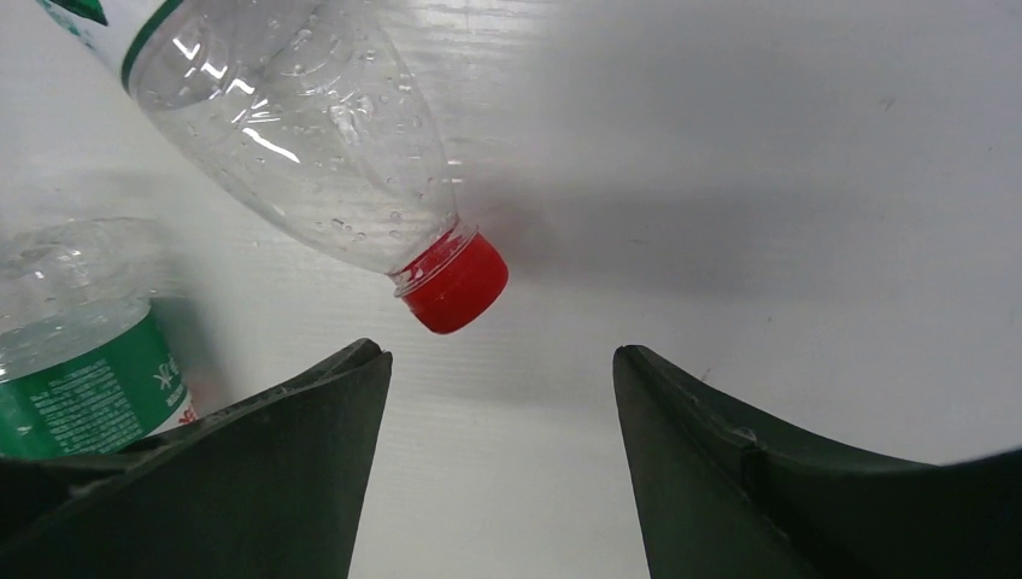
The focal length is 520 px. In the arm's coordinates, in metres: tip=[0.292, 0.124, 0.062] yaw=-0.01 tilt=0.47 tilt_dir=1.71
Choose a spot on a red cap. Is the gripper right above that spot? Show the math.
Red cap: pixel (463, 288)
Where the gripper would land: (510, 281)
Gap right in the image ~ -0.011 m
Gap up in the image ~ 0.015 m
Image right, in the arm's axes = (cos(yaw), sin(yaw)) = (cos(-0.01), sin(-0.01)) = (1.000, -0.010)
Image up, in the arm's axes = (-sin(yaw), cos(yaw)) = (0.010, 1.000)
Move = gap right * image right + gap up * image up = -0.011 * (1.000, -0.010) + 0.015 * (0.010, 1.000) = (-0.011, 0.015) m
Target = tip + move = (0.292, 0.124) + (-0.011, 0.015) = (0.281, 0.139) m
Length of the move = sqrt((-0.011)**2 + 0.015**2) = 0.019 m
Lined up (within 0.02 m)? 0.019 < 0.02, so yes
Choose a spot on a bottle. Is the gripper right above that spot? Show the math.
Bottle: pixel (339, 157)
Where the gripper would land: (510, 281)
Gap right in the image ~ -0.049 m
Gap up in the image ~ 0.051 m
Image right, in the arm's axes = (cos(yaw), sin(yaw)) = (cos(-0.01), sin(-0.01)) = (1.000, -0.010)
Image up, in the arm's axes = (-sin(yaw), cos(yaw)) = (0.010, 1.000)
Move = gap right * image right + gap up * image up = -0.049 * (1.000, -0.010) + 0.051 * (0.010, 1.000) = (-0.048, 0.051) m
Target = tip + move = (0.292, 0.124) + (-0.048, 0.051) = (0.244, 0.175) m
Length of the move = sqrt((-0.048)**2 + 0.051**2) = 0.070 m
Lined up (within 0.02 m)? 0.070 >= 0.02, so no
